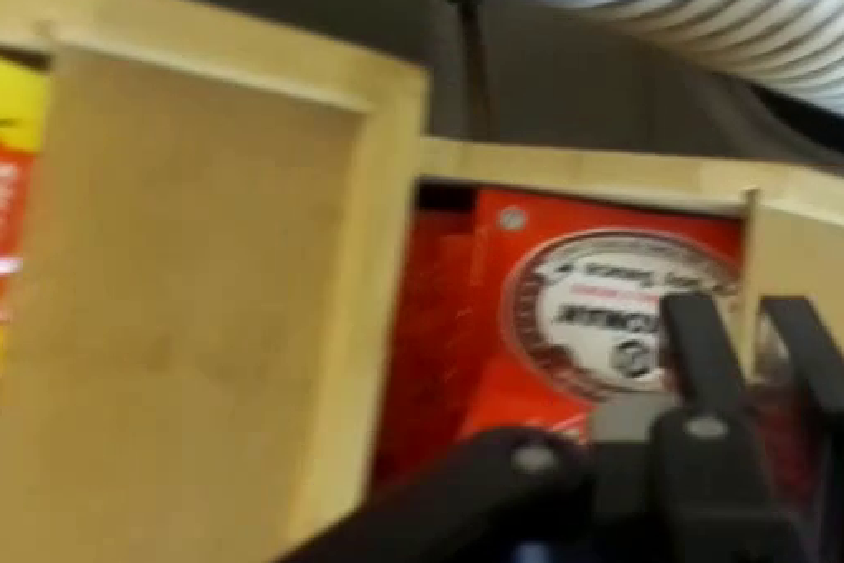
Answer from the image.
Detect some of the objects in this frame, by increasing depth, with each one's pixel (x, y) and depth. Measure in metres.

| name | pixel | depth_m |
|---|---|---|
| red sauce packet | [568, 293] | 0.246 |
| red sauce packet | [429, 381] | 0.248 |

